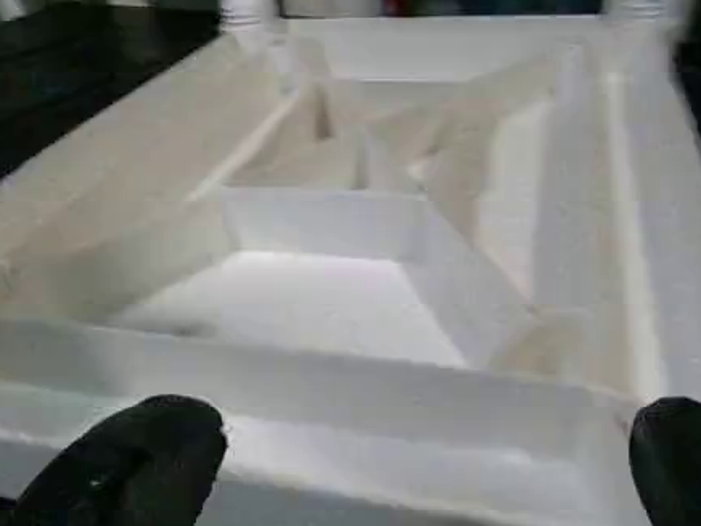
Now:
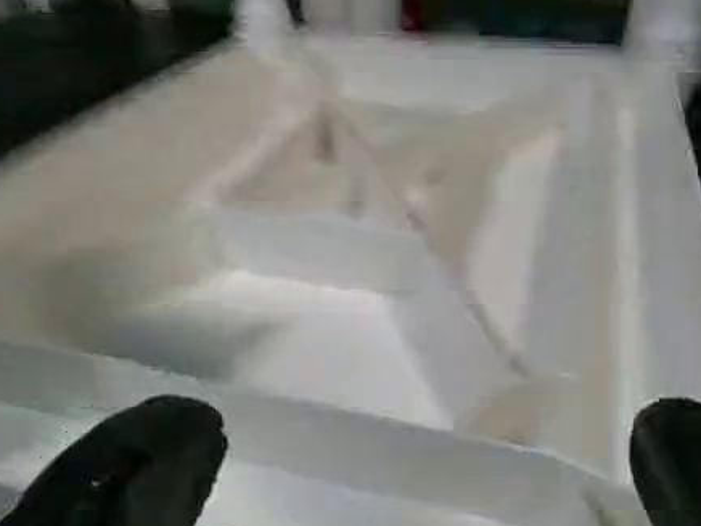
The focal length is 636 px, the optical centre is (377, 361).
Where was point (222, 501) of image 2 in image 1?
[265, 449]
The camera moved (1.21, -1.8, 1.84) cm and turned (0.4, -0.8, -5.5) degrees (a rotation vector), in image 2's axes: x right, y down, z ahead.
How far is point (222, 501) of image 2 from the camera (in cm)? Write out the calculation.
In image 1: (265, 449)
Lens distortion: small
With the camera's turn undone = (265, 449) rotated by (-0.4, 0.8, 5.5) degrees = (266, 443)
Parallax in y = 443 − 501 = -58 px
Pixels from centre = 443 − 361 = 82 px
Depth = (focal length × move down − pixels from centre × move ahead) / parallax = (636 × (-1.8) − 82 × 1.84) / (-58) = (-1144.8 − 150.88) / (-58) = -1295.68 / (-58) = 22.3 cm
